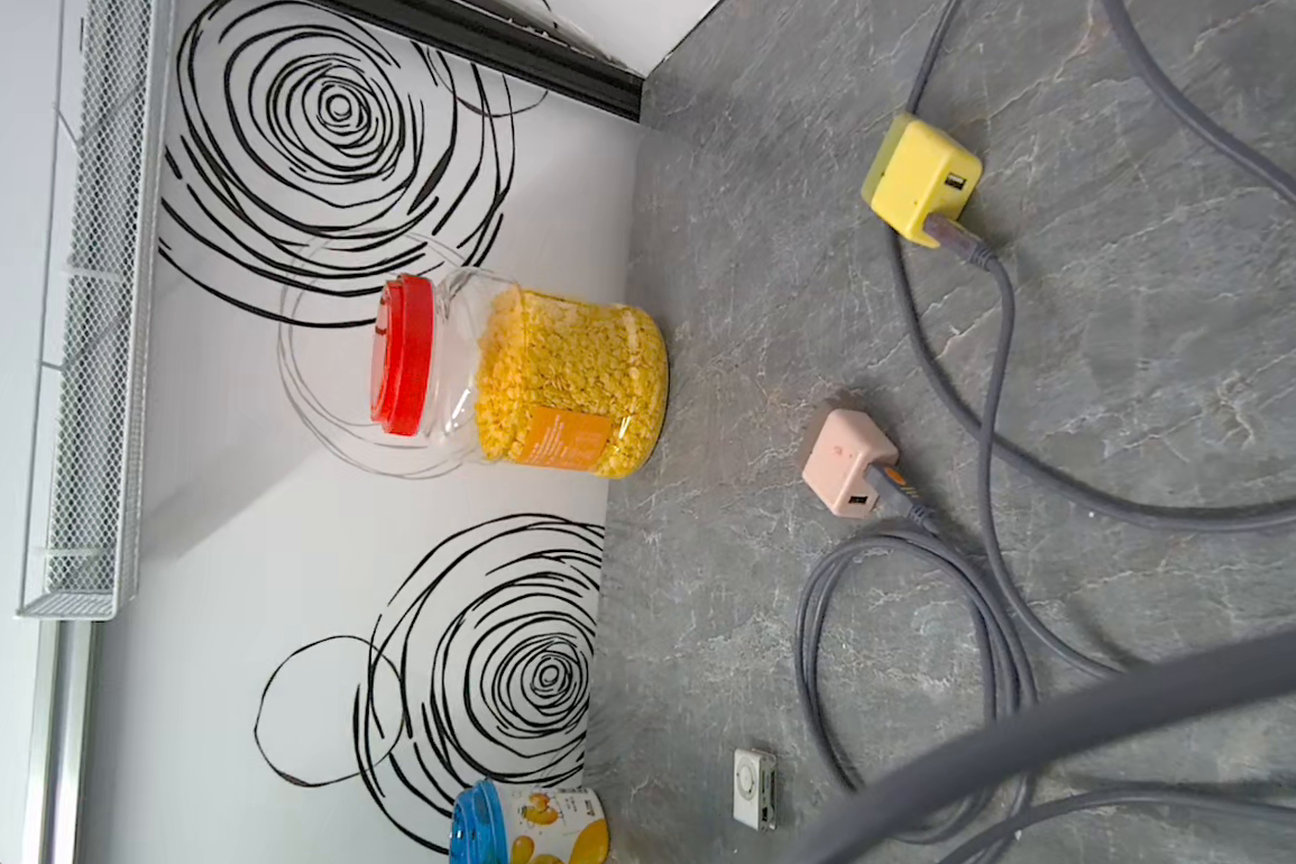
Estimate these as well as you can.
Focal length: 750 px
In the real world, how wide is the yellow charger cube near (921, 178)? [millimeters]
Around 47 mm

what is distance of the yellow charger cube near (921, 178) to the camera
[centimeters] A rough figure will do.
Around 34 cm

